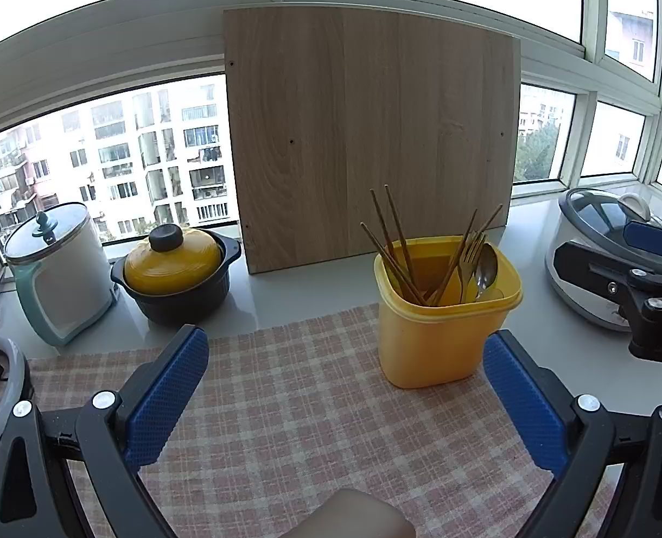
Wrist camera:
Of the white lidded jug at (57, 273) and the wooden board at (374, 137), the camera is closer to the white lidded jug.
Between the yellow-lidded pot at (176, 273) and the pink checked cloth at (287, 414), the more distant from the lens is the yellow-lidded pot.
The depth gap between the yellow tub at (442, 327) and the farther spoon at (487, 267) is 0.067 metres.
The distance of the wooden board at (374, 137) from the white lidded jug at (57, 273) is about 0.516 metres.
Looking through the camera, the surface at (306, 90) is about 0.425 metres away.
